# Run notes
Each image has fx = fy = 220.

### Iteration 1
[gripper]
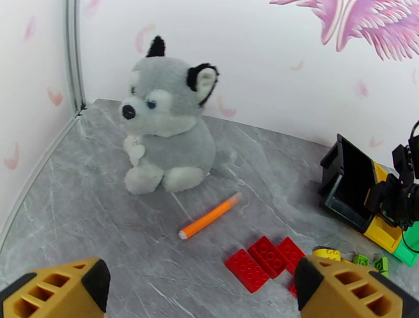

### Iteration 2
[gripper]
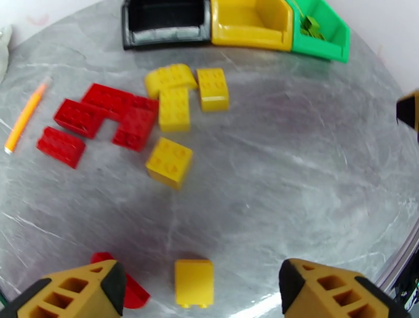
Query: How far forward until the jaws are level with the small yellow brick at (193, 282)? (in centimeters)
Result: 4.3
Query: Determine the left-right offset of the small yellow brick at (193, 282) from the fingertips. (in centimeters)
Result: 1.0 left
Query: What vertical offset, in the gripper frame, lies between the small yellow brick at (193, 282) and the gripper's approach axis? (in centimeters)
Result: 8.0 down
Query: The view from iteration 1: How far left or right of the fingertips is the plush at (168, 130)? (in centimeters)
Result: 4.6 left
